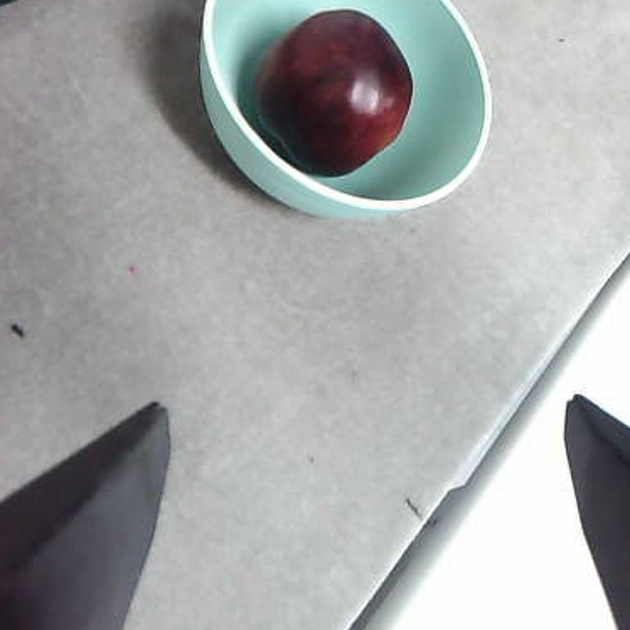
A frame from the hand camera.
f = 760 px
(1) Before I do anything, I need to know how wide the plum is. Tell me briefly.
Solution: The width of the plum is 5.9 cm.
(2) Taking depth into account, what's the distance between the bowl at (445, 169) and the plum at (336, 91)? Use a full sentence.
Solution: The direct distance between the bowl and the plum works out to 5.6 cm.
